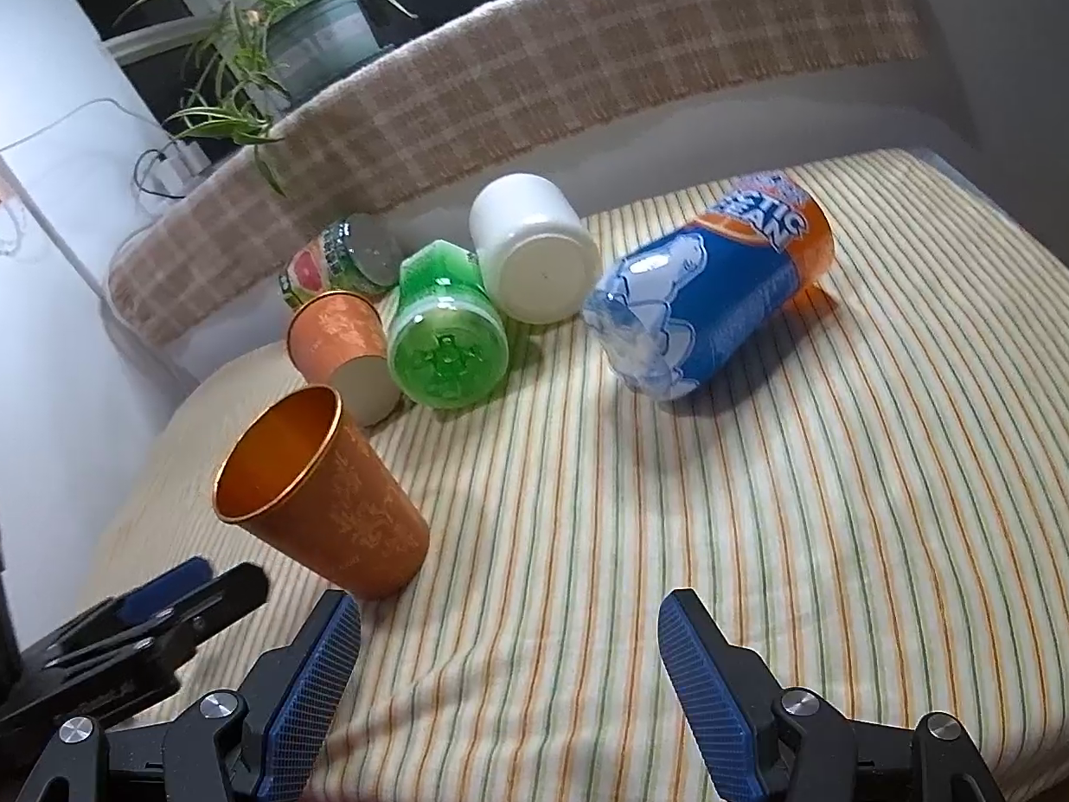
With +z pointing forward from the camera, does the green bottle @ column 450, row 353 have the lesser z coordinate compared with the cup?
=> no
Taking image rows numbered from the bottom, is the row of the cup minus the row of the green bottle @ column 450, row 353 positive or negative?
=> negative
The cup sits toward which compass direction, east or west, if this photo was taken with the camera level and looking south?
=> east
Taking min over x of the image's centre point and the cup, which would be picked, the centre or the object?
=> the object
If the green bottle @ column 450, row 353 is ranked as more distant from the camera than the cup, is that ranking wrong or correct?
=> correct
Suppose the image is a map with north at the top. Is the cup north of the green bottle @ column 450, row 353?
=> no
